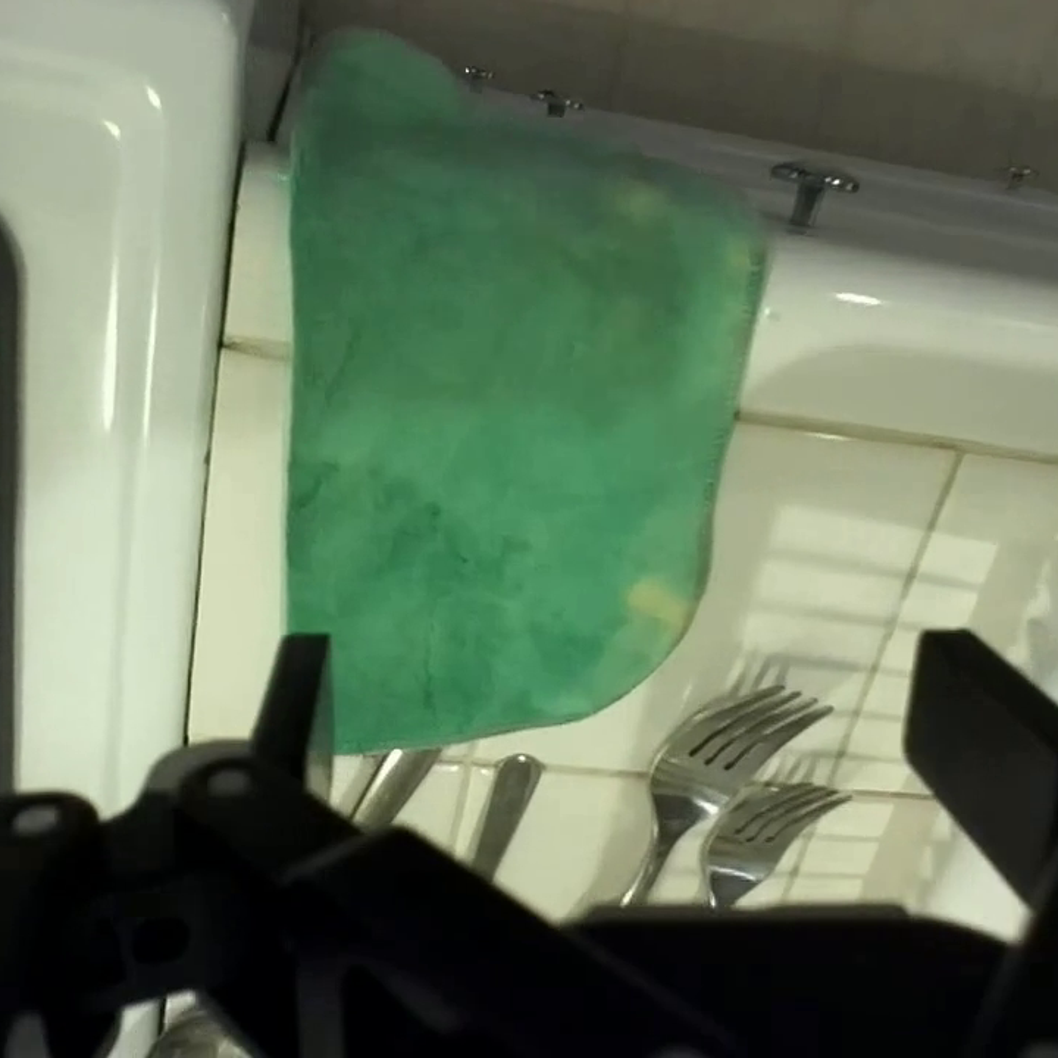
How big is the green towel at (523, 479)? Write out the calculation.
Real span ~ 15.4 cm
Edge pixels: (520, 727), (528, 119)
Span in the image = sqrt((528 - 520)**2 + (727 - 119)**2) = 608 px
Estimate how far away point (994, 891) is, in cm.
34.8
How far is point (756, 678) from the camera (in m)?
0.307
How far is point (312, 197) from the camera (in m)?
0.235
